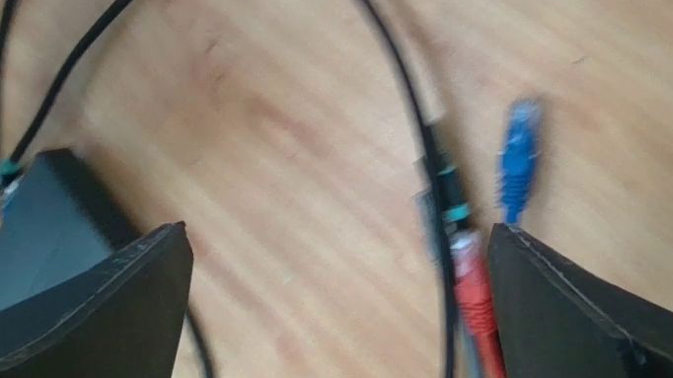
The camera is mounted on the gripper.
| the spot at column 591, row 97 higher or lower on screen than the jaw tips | Higher |
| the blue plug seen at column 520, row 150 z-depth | 25.6 cm |
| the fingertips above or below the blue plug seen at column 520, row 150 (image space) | Below |
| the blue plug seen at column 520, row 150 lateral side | Right |
